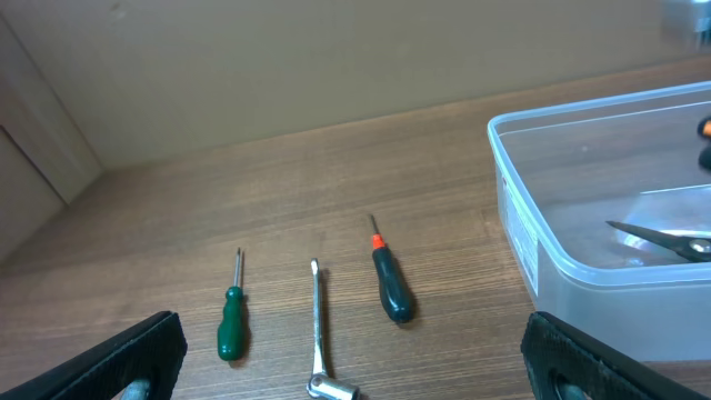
point (52, 69)-point (356, 263) closer to camera: Point (356, 263).
closer to camera (point (492, 292) vs point (396, 59)): Point (492, 292).
direct distance point (566, 156)–point (49, 356): 49.6 cm.
measured depth of point (49, 356): 32.5 cm.
estimated 3D distance, point (492, 292) to point (52, 69): 69.1 cm.
est. distance point (396, 59) to point (266, 346): 44.0 cm.
depth to point (566, 156): 31.2 cm.
distance from camera to point (266, 346): 28.8 cm.
